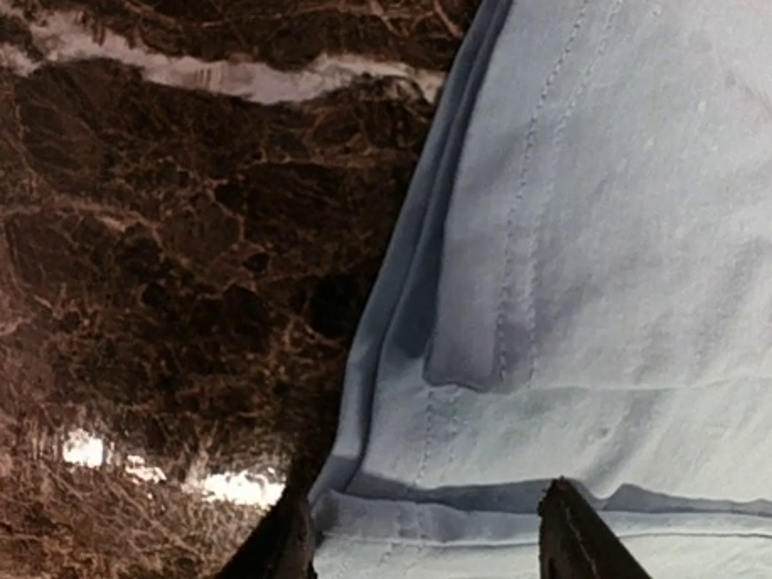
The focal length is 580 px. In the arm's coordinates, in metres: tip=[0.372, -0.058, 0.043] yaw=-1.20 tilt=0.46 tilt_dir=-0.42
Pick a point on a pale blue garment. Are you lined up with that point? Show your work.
Pale blue garment: at (671, 287)
Spot straight below the gripper: (397, 461)
Offset right in the image: about 0.064 m
Offset up in the image: about 0.031 m
Image right, in the arm's axes = (cos(yaw), sin(yaw)) = (cos(-1.20), sin(-1.20)) = (0.362, -0.932)
Image up, in the arm's axes = (-sin(yaw), cos(yaw)) = (0.932, 0.362)
Move = offset right * image right + offset up * image up = 0.064 * (0.362, -0.932) + 0.031 * (0.932, 0.362) = (0.052, -0.048) m
Target = tip + move = (0.372, -0.058) + (0.052, -0.048) = (0.424, -0.106) m
Distance to move = sqrt(0.052^2 + (-0.048)^2) = 0.071 m
Lined up (within 0.02 m)? 0.071 >= 0.02, so no
